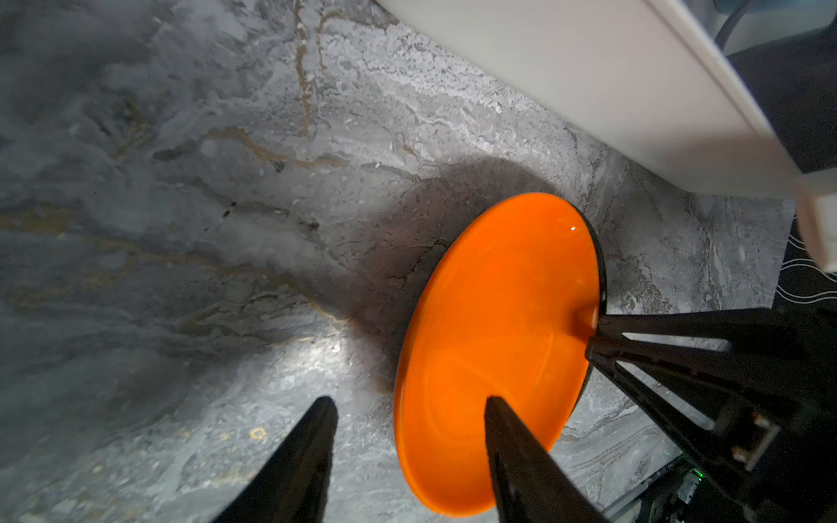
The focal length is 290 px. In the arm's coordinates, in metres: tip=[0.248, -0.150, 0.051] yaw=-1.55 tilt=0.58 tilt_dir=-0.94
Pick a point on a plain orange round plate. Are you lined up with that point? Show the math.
Plain orange round plate: at (512, 298)
Where the gripper would land: (362, 352)
Error right in the image ≈ 0.089 m
Error up in the image ≈ 0.012 m
Image right, in the arm's axes = (cos(yaw), sin(yaw)) = (cos(-1.55), sin(-1.55)) = (0.021, -1.000)
Image up, in the arm's axes = (-sin(yaw), cos(yaw)) = (1.000, 0.021)
Move = error right × image right + error up × image up = 0.089 × (0.021, -1.000) + 0.012 × (1.000, 0.021) = (0.014, -0.089) m
Goal = tip + move = (0.248, -0.150) + (0.014, -0.089) = (0.262, -0.239) m
Distance to move = √(0.014² + (-0.089)²) = 0.090 m
Lined up (within 0.02 m)? 0.090 ≥ 0.02, so no
